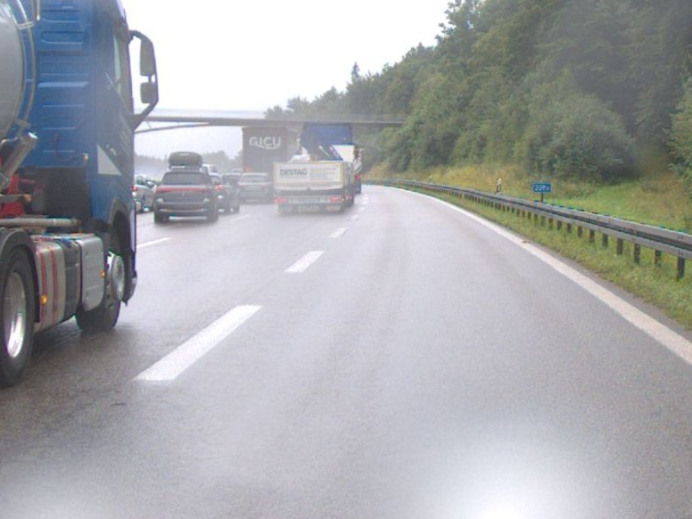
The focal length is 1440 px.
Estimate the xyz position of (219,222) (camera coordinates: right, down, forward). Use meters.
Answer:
(-4.56, -1.31, 53.39)

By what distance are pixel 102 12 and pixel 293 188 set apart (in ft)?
133

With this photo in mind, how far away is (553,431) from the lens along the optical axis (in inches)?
342

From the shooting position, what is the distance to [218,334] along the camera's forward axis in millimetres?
13815

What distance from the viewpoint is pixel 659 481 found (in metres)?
7.26

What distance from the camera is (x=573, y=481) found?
24.1 feet

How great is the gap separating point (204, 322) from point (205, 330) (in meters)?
0.38

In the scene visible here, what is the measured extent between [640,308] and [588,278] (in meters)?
4.49

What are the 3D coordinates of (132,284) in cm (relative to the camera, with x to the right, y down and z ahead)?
(-215, 23, 1487)

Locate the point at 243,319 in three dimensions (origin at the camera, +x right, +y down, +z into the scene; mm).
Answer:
(-1057, 593, 15308)

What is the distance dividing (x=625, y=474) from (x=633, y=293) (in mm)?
11377

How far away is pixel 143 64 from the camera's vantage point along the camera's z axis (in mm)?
15035

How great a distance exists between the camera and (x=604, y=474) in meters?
7.35

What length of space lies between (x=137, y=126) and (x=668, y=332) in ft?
18.8

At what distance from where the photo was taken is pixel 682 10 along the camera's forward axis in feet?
225

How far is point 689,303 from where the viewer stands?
631 inches

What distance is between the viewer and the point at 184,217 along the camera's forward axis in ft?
147

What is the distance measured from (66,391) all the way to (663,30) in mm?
65391
